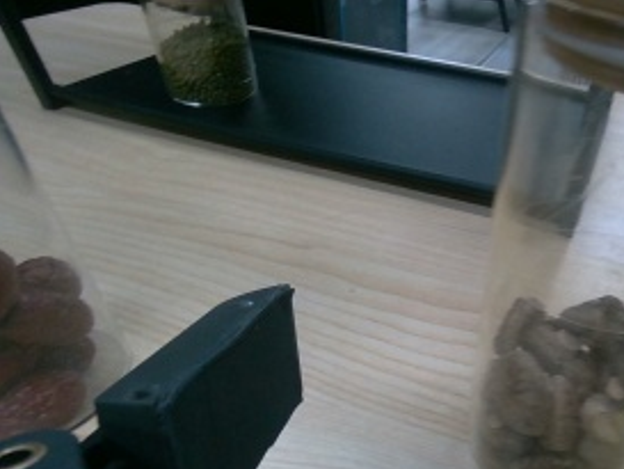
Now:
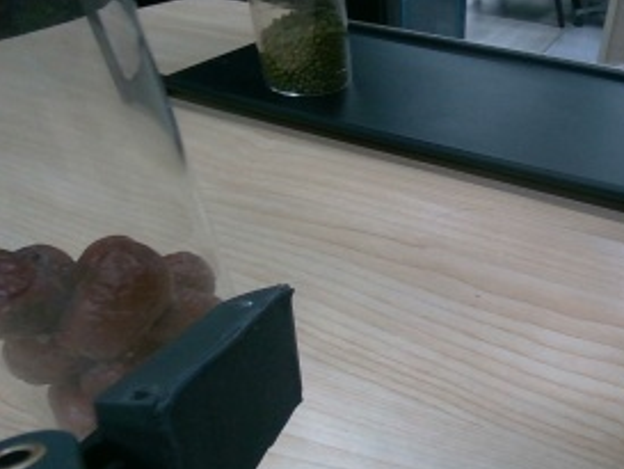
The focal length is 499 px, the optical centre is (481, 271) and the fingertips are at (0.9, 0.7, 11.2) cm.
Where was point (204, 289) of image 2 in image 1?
[66, 290]
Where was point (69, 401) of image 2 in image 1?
out of view
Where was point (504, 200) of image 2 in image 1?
[392, 202]
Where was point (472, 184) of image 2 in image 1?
[363, 188]
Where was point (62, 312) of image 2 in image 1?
out of view
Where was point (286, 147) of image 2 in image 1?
[185, 156]
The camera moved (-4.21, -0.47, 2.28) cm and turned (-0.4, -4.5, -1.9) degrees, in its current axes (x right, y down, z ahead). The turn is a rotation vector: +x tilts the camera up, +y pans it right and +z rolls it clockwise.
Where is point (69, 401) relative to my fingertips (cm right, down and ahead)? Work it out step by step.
Match in image 1: out of view, so can't triangulate
Depth by eye ≈ 13.5 cm
Right of the camera ≈ -11.3 cm
Down from the camera ≈ 3.6 cm
From the fingertips = (right, down, depth) − fingertips = (-11.3, 3.6, 13.5) − (0.9, 0.7, 11.2) = (-12.2, 2.9, 2.3) cm
Between the fingers? no
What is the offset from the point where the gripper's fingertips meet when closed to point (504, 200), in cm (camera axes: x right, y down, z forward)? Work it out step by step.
Match in image 1: (392, 202)
Lens distortion: small
With the camera's turn undone = (392, 202) rotated by (0.4, 4.5, 1.9) degrees = (434, 197)
Disparity in x = 434 − 504 = -70 px
Pixels from centre = 434 − 481 = -47 px
Depth = (focal length × move right − pixels from centre × move ahead) ÷ disparity = (499 × (-4.21) − (-47) × 2.28) ÷ (-70) = (-2100.79 − (-107.16)) ÷ (-70) = -1993.63 ÷ (-70) = 28.5 cm
Right of the camera = (x − centre x) × depth ÷ focal length = (504 − 481) × 28.5 ÷ 499 = 1.3 cm
Down from the camera = (y − centre y) × depth ÷ focal length = (200 − 271) × 28.5 ÷ 499 = -4.1 cm
From the fingertips = (right, down, depth) − fingertips = (1.3, -4.1, 28.5) − (0.9, 0.7, 11.2) = (0.4, -4.8, 17.3) cm
Between the fingers? no
